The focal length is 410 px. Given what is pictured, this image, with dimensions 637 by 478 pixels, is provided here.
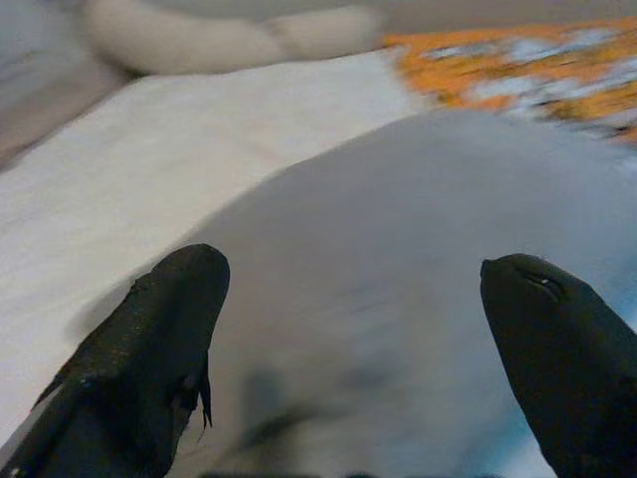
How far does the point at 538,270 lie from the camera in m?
0.084

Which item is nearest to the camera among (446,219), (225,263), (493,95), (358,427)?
(225,263)

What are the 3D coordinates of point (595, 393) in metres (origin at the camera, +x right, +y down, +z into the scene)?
(0.044, 0.024, 0.064)

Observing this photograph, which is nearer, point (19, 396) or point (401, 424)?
point (401, 424)

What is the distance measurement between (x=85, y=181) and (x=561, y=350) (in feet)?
2.208

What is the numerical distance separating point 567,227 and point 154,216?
0.449 m

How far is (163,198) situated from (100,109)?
0.492 m

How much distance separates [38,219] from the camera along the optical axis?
524mm

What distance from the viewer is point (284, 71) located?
38.31 inches

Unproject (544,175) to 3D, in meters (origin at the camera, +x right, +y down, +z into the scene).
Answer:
(0.138, -0.040, 0.249)

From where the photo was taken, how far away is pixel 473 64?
0.872 meters

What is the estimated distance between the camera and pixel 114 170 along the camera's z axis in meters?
0.624

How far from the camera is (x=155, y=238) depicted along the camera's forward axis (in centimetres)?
47.0

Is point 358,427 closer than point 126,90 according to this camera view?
Yes

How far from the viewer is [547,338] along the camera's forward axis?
0.075m

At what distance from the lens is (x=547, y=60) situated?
2.788 feet

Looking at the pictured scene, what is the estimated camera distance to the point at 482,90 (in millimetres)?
743

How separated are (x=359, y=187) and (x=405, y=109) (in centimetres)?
54.3

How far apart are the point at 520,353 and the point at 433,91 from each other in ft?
2.528

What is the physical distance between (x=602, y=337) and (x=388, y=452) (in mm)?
105

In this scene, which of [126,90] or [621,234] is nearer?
[621,234]

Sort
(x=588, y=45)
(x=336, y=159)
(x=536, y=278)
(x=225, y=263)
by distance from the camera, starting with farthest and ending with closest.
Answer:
1. (x=588, y=45)
2. (x=336, y=159)
3. (x=225, y=263)
4. (x=536, y=278)

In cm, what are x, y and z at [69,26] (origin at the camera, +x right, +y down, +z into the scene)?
(-57.7, -48.8, 91.6)
